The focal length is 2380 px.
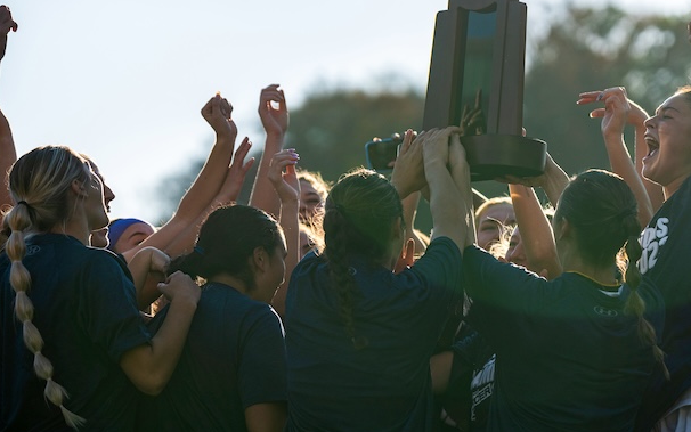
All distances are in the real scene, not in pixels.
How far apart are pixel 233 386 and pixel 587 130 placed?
5138 centimetres

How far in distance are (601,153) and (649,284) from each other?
4995 cm

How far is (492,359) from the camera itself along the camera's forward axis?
9.44 m

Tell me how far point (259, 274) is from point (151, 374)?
2.73 feet

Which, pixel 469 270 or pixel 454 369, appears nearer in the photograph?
pixel 469 270

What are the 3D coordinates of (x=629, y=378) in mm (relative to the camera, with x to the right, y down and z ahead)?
(945, 542, 7885)

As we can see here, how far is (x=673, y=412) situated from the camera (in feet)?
27.4

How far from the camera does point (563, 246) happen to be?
26.9 ft

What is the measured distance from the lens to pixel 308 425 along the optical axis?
7.83 meters

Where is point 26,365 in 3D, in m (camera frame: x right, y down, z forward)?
(-1.09, 0.51, 8.20)

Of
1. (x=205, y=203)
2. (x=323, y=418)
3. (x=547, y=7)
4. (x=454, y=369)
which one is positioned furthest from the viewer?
(x=547, y=7)

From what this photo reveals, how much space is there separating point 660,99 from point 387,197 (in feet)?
180

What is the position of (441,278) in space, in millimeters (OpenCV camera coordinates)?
(315, 205, 7789)

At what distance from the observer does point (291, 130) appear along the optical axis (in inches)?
3060

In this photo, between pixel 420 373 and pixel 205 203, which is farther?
pixel 205 203

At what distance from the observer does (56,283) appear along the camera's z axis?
26.8 ft

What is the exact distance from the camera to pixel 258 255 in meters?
8.87

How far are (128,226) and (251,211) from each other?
11.8ft

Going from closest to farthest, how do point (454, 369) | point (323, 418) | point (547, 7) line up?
point (323, 418), point (454, 369), point (547, 7)

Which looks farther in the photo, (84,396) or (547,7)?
(547,7)

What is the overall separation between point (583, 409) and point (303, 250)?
14.6 ft

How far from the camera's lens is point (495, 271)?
7.99m

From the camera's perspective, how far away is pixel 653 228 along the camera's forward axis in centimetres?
876
